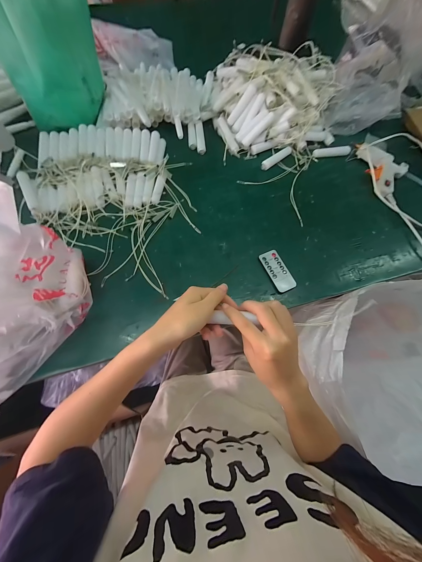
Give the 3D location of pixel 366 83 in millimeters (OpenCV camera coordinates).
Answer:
(403, -510, 547)

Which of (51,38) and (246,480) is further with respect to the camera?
(51,38)

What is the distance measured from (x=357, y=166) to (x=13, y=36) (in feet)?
2.457

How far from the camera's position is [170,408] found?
1.715 ft

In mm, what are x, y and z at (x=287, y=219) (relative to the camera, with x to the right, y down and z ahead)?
(164, -133, 456)

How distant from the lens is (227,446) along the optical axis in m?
0.352

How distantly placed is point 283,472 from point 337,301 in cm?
32.5

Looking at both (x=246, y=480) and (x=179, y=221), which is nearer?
(x=246, y=480)

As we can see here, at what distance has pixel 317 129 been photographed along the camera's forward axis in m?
0.537

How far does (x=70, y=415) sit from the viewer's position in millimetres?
247

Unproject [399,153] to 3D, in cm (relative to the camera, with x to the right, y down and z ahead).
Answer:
(49.6, -33.6, 55.7)

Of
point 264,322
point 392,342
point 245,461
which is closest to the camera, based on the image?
point 264,322

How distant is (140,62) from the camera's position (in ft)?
1.913

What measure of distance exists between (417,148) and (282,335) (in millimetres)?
693

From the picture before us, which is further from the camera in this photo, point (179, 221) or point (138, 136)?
point (138, 136)

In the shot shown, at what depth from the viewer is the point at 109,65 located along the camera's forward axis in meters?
0.592

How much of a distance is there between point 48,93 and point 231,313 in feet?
1.937

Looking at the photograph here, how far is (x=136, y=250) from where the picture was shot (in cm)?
41.3

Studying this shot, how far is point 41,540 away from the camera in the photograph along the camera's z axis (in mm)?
178

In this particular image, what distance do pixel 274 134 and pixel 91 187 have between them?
430 millimetres

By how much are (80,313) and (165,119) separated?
20.09 inches

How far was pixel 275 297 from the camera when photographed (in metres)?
0.391

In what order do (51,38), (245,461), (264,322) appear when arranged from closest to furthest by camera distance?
(264,322)
(245,461)
(51,38)
